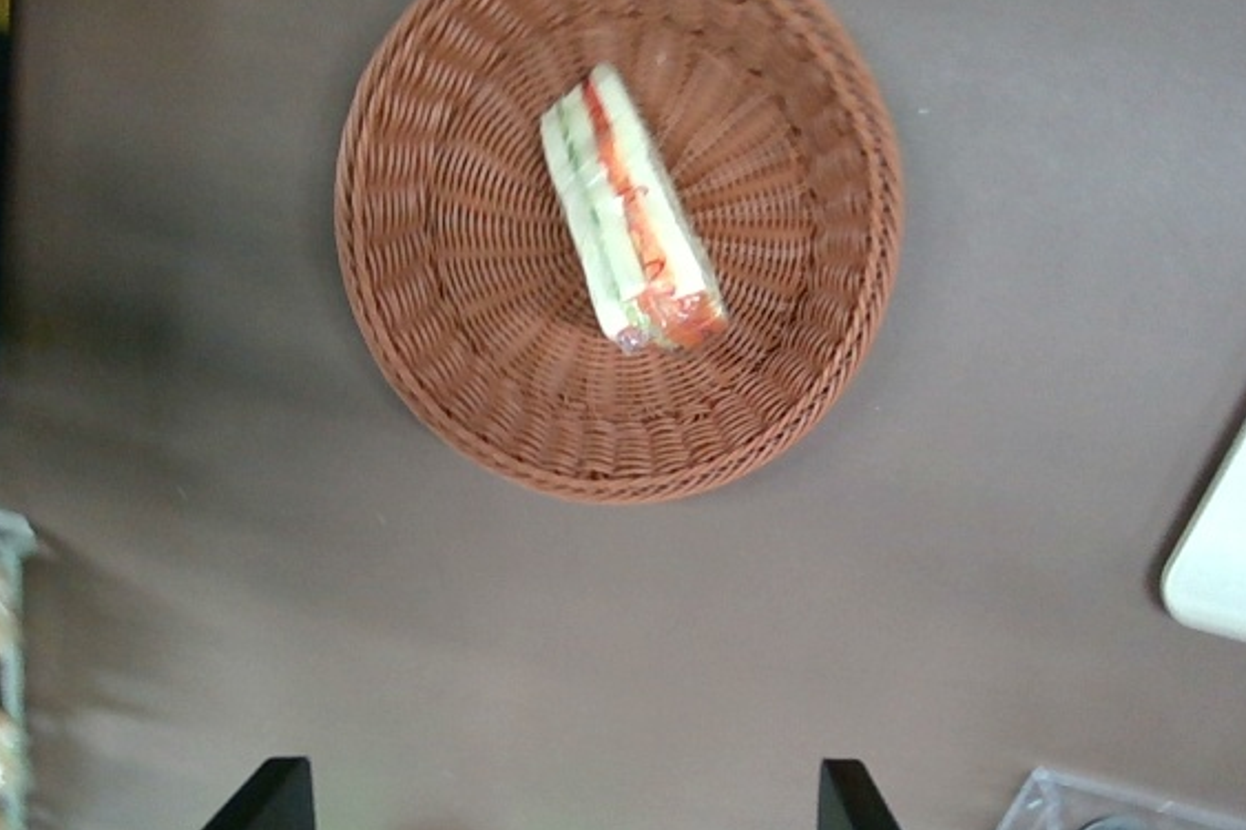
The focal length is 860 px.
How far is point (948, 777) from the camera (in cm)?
62.9
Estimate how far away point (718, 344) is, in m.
0.504
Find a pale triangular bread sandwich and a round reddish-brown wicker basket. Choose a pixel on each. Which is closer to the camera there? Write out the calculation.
Pale triangular bread sandwich: pixel (627, 244), depth ≈ 39.2 cm
Round reddish-brown wicker basket: pixel (434, 375), depth ≈ 49.3 cm
Comparison: 39.2 < 49.3
Closer to the camera: pale triangular bread sandwich
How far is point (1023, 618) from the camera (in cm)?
57.6
